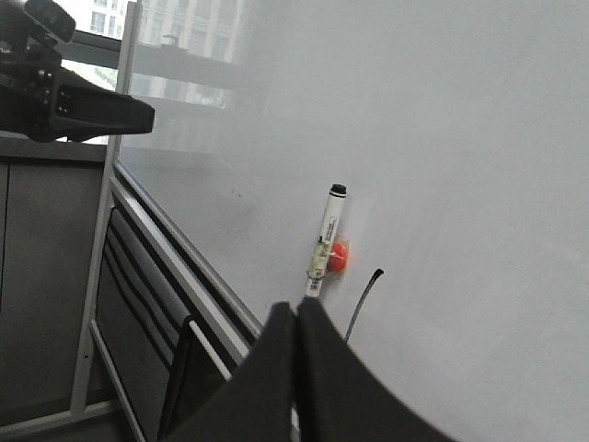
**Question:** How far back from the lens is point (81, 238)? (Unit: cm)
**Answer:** About 99.5cm

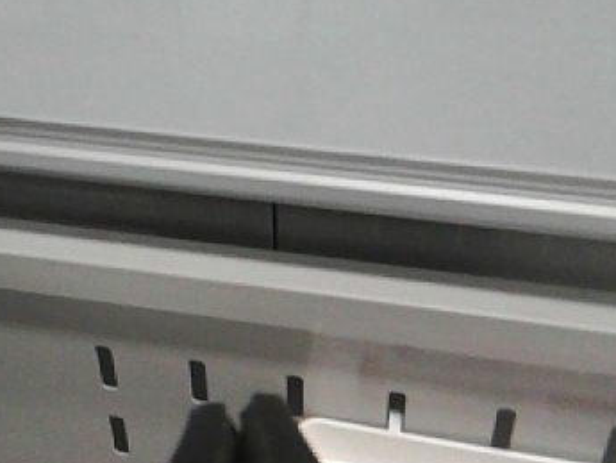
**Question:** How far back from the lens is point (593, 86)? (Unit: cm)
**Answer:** About 25.0cm

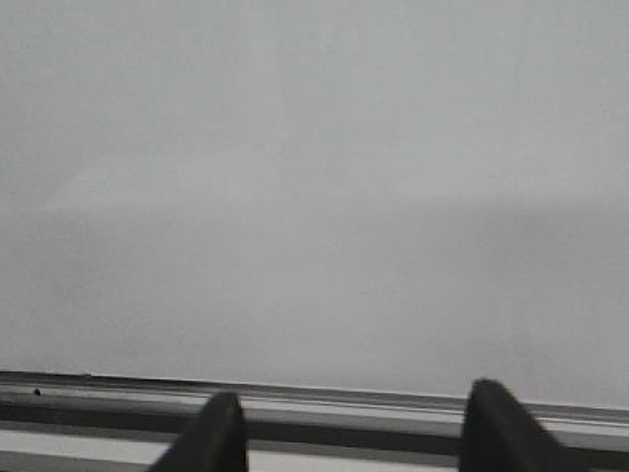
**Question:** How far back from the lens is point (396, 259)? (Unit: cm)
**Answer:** About 27.4cm

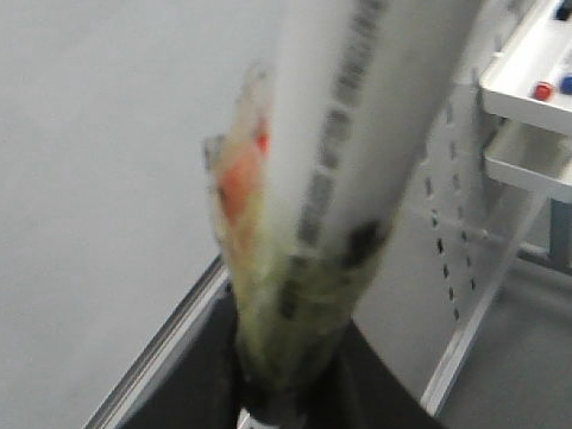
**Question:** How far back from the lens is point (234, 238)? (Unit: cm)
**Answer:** About 7.9cm

